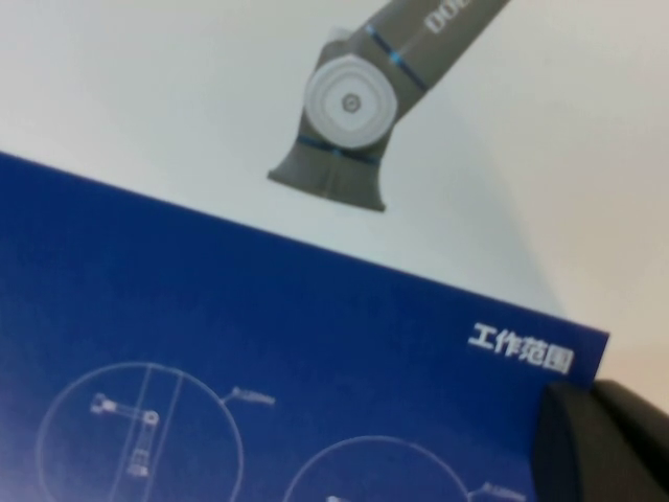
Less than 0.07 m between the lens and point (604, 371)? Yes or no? no
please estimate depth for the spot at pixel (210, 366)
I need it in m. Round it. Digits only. 0.13
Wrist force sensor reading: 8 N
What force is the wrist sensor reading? The wrist force sensor reads 8 N.
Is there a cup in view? No, there isn't.
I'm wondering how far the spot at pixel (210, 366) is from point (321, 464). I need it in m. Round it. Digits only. 0.03
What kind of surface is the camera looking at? It is looking at a flat printed surface, such as a poster or leaflet, with white and dark blue areas.
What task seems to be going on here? No clear task can be seen, only the camera viewing a printed sheet up close.
